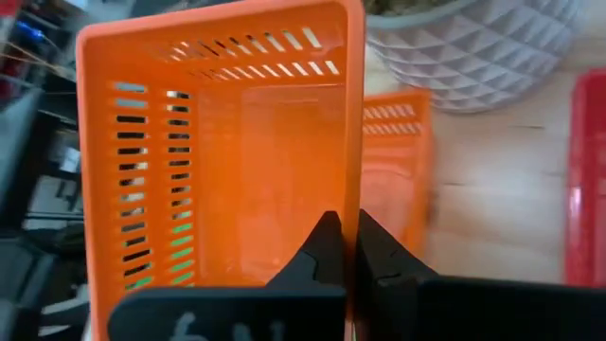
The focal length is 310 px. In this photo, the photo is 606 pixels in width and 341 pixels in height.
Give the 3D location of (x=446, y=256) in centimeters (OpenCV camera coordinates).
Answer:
(11.3, 6.6, 24.2)

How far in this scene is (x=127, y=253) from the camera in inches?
6.10

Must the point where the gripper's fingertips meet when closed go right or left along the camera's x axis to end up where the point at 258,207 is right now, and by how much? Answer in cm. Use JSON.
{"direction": "left", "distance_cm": 3.7}

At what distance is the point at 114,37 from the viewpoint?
0.13 m

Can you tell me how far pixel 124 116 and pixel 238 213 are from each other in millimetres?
79

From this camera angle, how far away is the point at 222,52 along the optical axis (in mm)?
138

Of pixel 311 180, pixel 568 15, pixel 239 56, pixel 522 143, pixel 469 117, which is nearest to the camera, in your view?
pixel 239 56

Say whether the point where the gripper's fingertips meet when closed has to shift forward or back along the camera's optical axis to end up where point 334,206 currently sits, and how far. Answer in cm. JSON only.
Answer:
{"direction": "forward", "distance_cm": 5.2}

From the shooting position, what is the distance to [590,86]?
0.17 metres

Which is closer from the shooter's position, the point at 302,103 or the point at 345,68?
the point at 345,68

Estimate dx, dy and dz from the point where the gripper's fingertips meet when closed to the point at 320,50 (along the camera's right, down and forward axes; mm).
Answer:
(-4, -69, 17)

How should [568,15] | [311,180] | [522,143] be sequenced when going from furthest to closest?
[522,143] → [568,15] → [311,180]

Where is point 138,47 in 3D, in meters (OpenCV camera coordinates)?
(-0.075, -0.056, 0.138)

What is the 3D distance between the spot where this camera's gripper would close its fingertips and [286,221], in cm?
6.7

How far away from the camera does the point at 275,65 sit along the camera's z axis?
146 millimetres

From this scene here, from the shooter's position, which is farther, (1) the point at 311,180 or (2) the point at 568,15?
(2) the point at 568,15

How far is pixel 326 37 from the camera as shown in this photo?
0.12 metres

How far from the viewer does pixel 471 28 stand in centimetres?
16.8

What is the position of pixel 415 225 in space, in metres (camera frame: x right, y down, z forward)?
(0.086, 0.042, 0.238)

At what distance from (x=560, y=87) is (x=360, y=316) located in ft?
0.83

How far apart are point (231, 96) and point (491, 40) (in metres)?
0.15

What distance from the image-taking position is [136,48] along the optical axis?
0.455 ft

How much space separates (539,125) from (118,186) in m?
0.28

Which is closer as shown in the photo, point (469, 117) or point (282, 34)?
point (282, 34)

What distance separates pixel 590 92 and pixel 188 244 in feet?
0.81

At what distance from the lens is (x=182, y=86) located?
175 millimetres

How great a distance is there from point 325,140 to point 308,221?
1.76 inches
